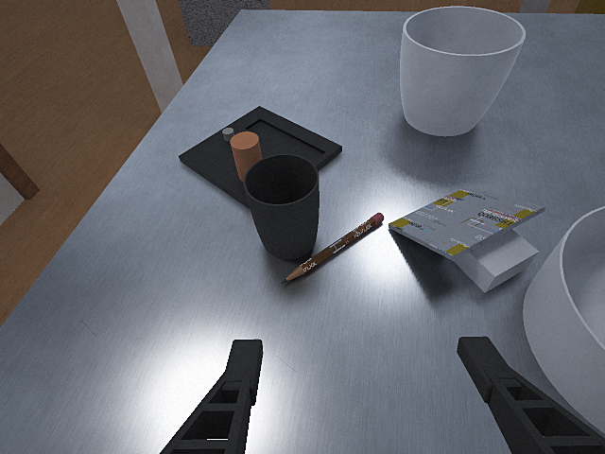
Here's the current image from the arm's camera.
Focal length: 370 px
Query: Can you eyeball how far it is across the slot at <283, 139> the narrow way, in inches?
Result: 1 inch
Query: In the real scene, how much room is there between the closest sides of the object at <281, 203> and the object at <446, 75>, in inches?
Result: 7 inches
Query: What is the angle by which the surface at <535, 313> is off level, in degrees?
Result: 88 degrees
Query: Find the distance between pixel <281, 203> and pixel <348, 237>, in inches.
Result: 3 inches
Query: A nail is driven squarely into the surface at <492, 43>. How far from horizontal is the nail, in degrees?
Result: 5 degrees
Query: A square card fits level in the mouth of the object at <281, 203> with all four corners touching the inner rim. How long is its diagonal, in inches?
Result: 2 inches
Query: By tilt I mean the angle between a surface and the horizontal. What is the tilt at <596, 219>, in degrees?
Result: 89 degrees
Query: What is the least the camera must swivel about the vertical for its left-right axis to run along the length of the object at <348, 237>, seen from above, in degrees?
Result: 37 degrees
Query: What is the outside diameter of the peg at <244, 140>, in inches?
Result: 1 inch
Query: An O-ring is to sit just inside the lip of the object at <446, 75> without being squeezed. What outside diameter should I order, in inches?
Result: 5 inches
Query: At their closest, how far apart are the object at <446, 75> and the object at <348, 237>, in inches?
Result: 6 inches
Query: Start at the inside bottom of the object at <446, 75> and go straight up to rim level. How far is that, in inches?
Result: 4 inches
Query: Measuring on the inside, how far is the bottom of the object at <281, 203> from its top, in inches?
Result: 3 inches
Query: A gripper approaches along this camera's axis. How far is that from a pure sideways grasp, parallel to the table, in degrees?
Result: 50 degrees
